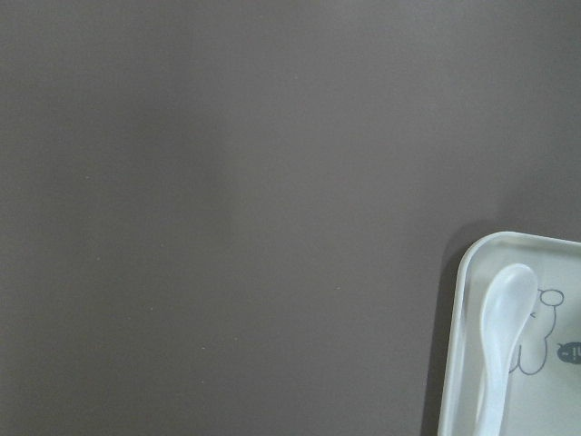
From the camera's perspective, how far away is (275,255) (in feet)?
0.914

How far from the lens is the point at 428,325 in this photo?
11.49 inches

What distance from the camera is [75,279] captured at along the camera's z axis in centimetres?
26.0

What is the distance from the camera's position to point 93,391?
0.259m

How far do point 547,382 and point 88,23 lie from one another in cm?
39.7

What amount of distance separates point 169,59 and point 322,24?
0.347 feet

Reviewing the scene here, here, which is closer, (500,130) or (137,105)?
(137,105)

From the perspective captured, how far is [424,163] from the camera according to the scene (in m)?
0.296

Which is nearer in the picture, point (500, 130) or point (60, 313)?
point (60, 313)

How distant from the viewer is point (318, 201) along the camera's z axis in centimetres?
28.4

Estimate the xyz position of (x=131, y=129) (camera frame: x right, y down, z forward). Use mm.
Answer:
(-101, -58, 268)

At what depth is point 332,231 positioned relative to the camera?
0.285m

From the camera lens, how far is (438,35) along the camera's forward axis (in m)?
0.300

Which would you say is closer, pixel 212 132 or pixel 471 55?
pixel 212 132

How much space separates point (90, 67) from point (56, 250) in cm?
11.6

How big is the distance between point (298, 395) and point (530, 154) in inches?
9.35

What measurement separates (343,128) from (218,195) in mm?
96

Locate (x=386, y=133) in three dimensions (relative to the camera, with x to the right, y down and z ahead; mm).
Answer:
(66, -60, 292)

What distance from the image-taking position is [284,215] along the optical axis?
0.280m

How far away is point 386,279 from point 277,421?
11.8 centimetres

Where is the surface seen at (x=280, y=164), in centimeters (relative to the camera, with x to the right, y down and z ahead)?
(-0.7, -3.7, 28.1)
